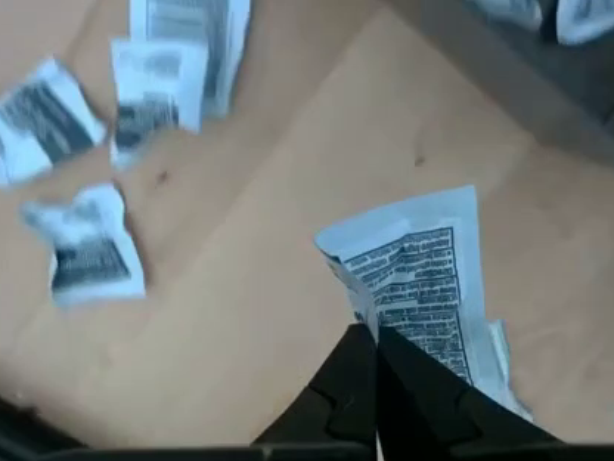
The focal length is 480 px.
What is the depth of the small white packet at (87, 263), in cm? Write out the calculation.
Physical size ≈ 4.6 cm
Endpoints: (71, 204), (98, 299)
Size in the image = √((98 − 71)² + (299 − 204)²) = 99 px
Depth = focal length × physical size / size in the image = 480 × 4.6 / 99 = 22.3 cm
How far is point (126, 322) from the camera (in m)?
0.23
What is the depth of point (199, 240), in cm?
22.3
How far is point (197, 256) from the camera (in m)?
0.23
